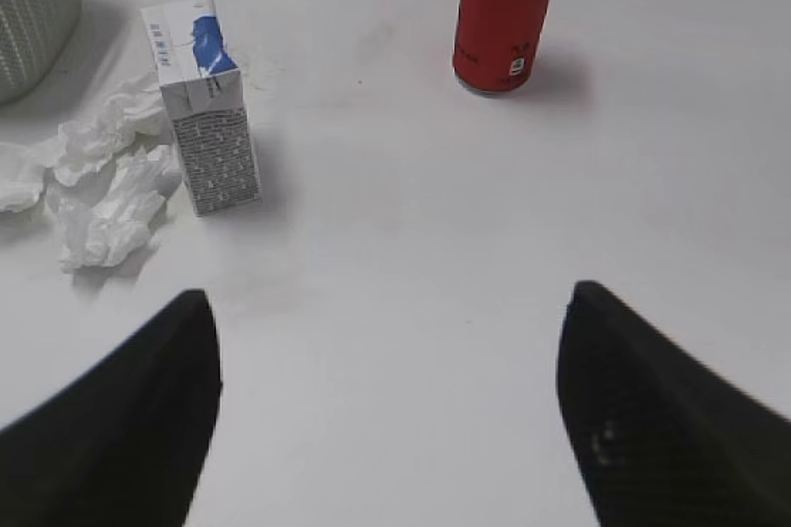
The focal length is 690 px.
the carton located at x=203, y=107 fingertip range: 0.250m
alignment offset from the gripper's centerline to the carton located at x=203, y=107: left: 0.089m, then down: 0.027m
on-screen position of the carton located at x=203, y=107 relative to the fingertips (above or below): above
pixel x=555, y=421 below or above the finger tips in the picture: below
